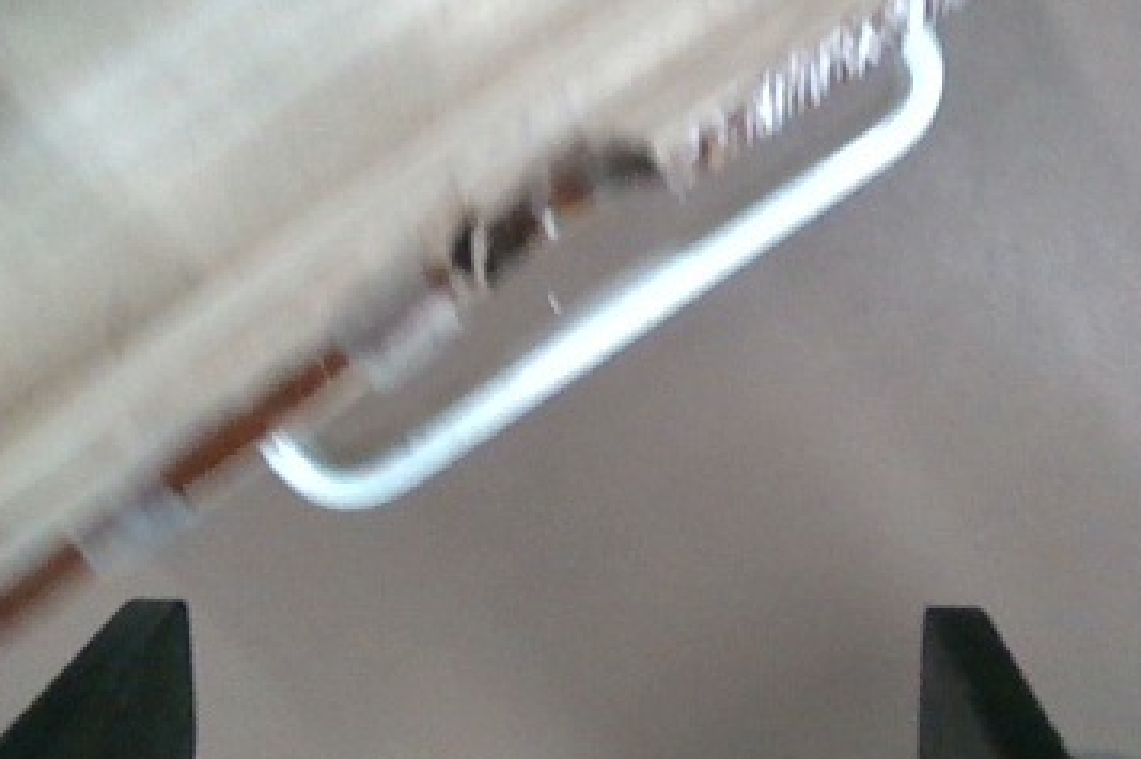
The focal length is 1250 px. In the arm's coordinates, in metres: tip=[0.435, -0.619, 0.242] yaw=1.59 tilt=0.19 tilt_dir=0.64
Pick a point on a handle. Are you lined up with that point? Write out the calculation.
Handle: at (642, 299)
Going straight down, the gripper lands at: (532, 376)
Offset right in the picture ≈ 0.023 m
Offset up in the picture ≈ 0.017 m
Picture right, in the arm's axes = (cos(yaw), sin(yaw)) = (cos(1.59), sin(1.59)) = (-0.019, 1.000)
Picture up, in the arm's axes = (-sin(yaw), cos(yaw)) = (-1.000, -0.019)
Move = offset right * picture right + offset up * picture up = 0.023 * (-0.019, 1.000) + 0.017 * (-1.000, -0.019) = (-0.017, 0.023) m
New position = tip + move = (0.435, -0.619) + (-0.017, 0.023) = (0.418, -0.596) m
Length of the move = sqrt((-0.017)^2 + 0.023^2) = 0.029 m
Lined up (within 0.02 m)? 0.029 >= 0.02, so no
